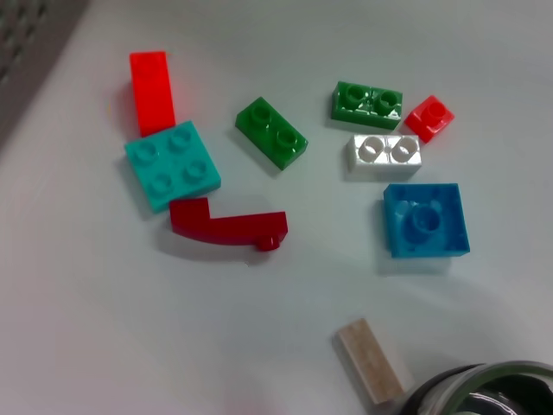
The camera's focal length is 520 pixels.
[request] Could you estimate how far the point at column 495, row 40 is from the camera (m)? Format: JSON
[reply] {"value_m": 0.274}
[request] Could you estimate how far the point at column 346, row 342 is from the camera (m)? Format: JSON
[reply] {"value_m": 0.210}
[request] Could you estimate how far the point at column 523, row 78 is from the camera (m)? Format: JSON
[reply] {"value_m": 0.269}
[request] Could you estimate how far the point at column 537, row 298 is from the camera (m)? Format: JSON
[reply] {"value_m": 0.233}
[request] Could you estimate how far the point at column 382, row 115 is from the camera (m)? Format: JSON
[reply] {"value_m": 0.242}
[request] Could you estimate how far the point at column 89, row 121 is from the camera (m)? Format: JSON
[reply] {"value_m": 0.233}
